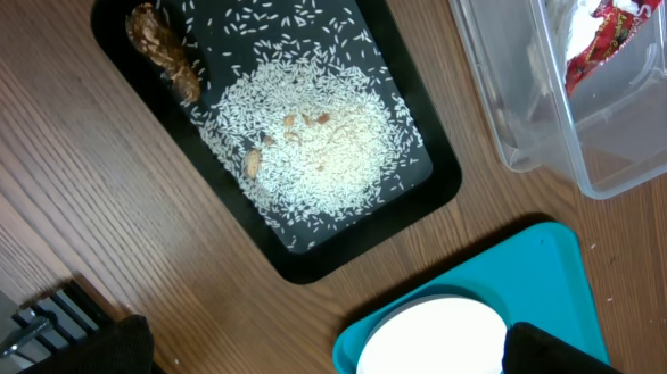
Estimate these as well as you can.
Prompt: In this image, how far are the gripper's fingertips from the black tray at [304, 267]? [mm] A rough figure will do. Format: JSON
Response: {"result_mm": 271}

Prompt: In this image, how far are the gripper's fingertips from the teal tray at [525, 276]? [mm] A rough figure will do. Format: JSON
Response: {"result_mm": 410}

